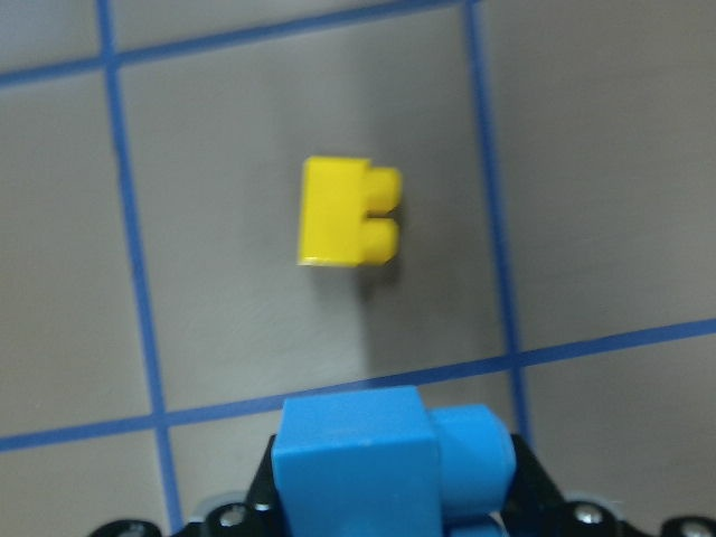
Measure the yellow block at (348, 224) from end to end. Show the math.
True size ≈ 5.9 cm
Edge pixels: (347, 265), (352, 159)
Size in pixels = √((352 - 347)² + (265 - 159)²) = 106 px
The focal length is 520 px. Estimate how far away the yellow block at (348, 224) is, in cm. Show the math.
Depth = focal length × true size / size in pixels = 520 × 5.9 / 106 = 28.9 cm
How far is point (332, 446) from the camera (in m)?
0.12
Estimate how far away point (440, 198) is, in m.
0.31
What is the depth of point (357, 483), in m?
0.12
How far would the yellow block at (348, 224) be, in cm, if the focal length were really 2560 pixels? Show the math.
Depth = focal length × true size / size in pixels = 2560 × 5.9 / 106 = 142.5 cm
